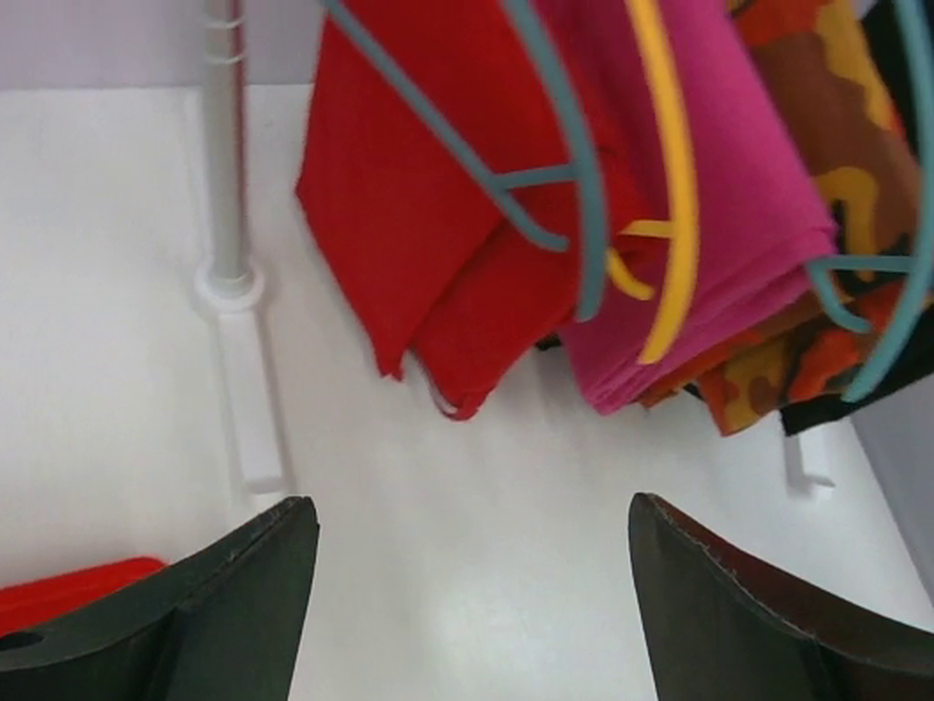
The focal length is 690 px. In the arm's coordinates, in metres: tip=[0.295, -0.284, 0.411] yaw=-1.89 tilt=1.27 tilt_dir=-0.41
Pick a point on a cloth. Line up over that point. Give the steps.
Cloth: pixel (765, 221)
Spot straight below the gripper: (312, 647)
Error right in the picture ≈ 0.186 m
Error up in the picture ≈ 0.193 m
Picture right, in the arm's axes = (cos(yaw), sin(yaw)) = (cos(-1.89), sin(-1.89)) = (-0.314, -0.949)
Picture up, in the arm's axes = (-sin(yaw), cos(yaw)) = (0.949, -0.314)
Move = error right × picture right + error up × picture up = 0.186 × (-0.314, -0.949) + 0.193 × (0.949, -0.314) = (0.125, -0.237) m
New position = tip + move = (0.295, -0.284) + (0.125, -0.237) = (0.420, -0.521) m
Length of the move = √(0.125² + (-0.237)²) = 0.268 m
Lined up before moving (within 0.02 m)? 0.268 ≥ 0.02, so no
